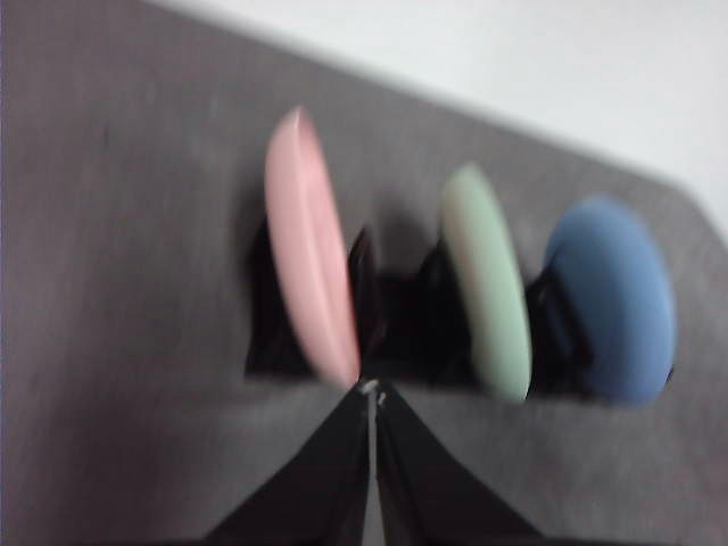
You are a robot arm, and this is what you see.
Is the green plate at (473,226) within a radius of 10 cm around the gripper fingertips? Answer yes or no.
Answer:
no
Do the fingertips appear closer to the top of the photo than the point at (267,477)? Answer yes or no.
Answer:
Yes.
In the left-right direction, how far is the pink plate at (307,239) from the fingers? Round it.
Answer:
It's 4 cm left.
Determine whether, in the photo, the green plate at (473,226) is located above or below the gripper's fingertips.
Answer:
The green plate at (473,226) appears above the gripper's fingertips in the photo.
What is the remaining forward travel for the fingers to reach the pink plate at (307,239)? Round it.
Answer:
The pink plate at (307,239): 16 cm.
